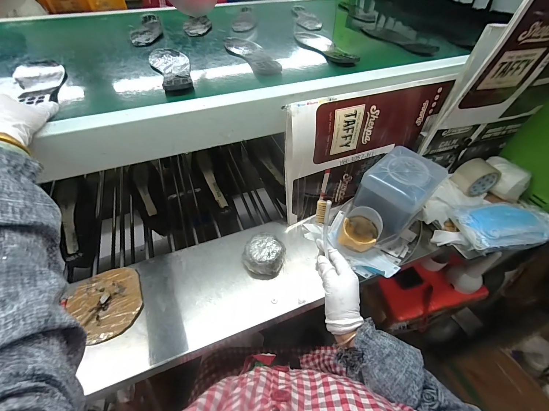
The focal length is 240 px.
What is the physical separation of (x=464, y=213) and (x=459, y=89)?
30.1cm

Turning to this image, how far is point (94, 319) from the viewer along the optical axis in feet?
1.635

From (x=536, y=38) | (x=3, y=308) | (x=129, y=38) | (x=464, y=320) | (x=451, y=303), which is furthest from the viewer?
(x=464, y=320)

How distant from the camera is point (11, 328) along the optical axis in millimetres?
184

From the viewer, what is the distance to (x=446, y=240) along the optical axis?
1.982ft

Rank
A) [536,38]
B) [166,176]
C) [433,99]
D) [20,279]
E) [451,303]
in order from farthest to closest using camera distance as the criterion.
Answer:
[166,176] > [451,303] > [433,99] > [536,38] > [20,279]

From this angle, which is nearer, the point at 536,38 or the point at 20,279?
the point at 20,279

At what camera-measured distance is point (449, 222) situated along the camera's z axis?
2.171 ft

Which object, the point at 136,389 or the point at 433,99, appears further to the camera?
the point at 136,389

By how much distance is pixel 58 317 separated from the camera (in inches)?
8.42

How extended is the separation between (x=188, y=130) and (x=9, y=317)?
1.089 feet

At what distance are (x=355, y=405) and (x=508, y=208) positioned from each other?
25.57 inches

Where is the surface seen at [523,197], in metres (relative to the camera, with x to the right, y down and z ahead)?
(0.761, -0.026, 0.742)

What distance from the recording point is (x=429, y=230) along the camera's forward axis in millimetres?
671

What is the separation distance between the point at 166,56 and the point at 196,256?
0.496m

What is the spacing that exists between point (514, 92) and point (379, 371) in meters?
0.655

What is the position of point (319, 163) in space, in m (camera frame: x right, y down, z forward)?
(0.106, -0.099, 0.573)

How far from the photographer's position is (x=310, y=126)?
49.7cm

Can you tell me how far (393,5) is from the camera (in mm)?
1029

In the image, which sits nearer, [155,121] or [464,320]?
[155,121]

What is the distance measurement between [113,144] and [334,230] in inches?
20.17

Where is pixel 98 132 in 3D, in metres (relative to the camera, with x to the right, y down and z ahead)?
(-0.278, -0.116, 0.385)

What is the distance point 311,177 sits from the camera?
0.598 meters
